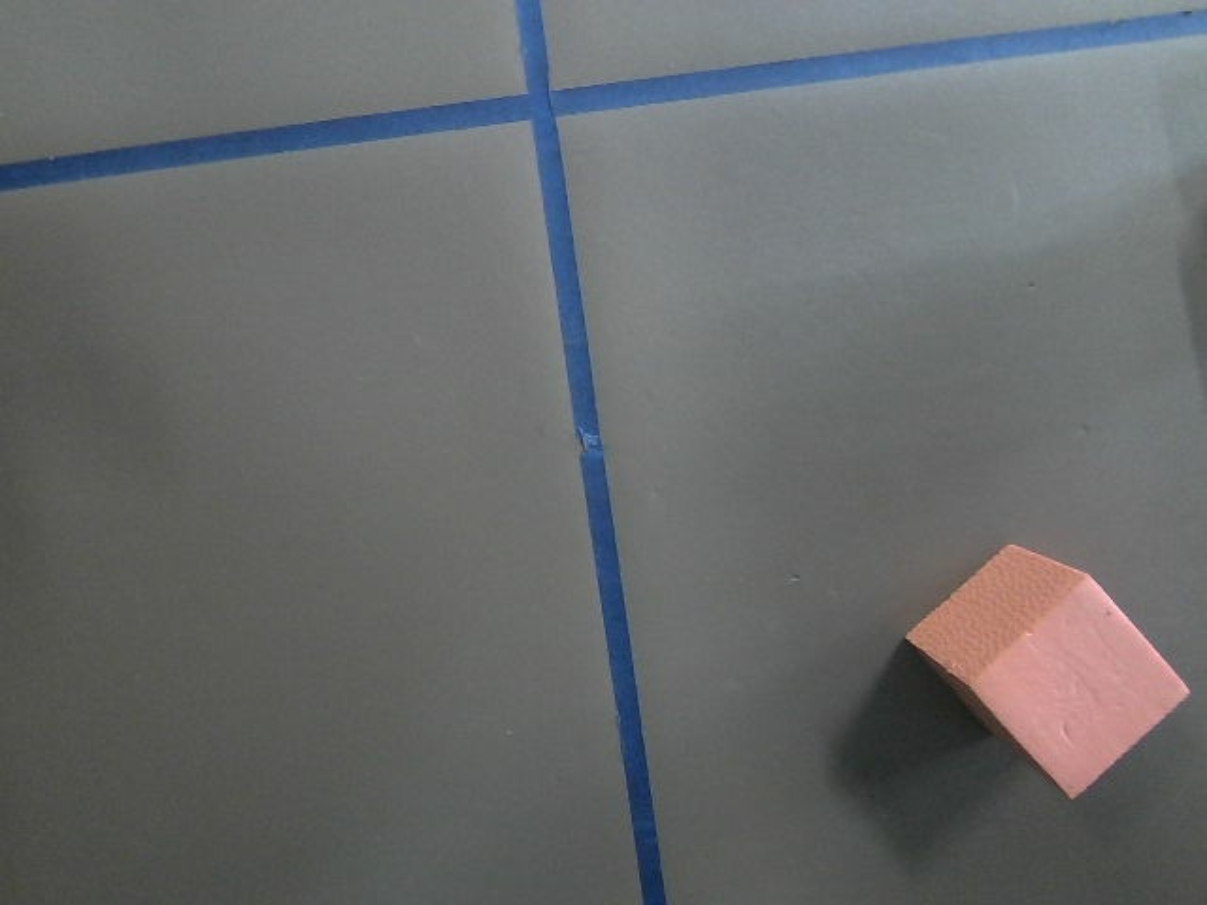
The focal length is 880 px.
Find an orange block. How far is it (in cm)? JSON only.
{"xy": [1028, 641], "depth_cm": 31.2}
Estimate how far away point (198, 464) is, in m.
0.34
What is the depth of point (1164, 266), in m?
0.36
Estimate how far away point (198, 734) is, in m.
0.35
